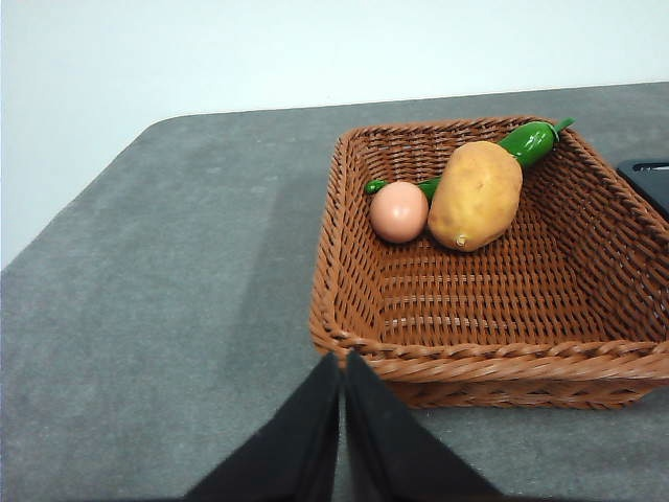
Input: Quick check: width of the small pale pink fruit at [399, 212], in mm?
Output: 41 millimeters
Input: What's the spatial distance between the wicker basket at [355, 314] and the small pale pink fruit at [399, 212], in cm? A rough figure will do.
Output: 10 centimeters
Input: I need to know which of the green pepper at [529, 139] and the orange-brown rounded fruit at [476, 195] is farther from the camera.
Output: the green pepper
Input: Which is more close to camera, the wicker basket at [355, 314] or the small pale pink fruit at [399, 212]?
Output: the wicker basket
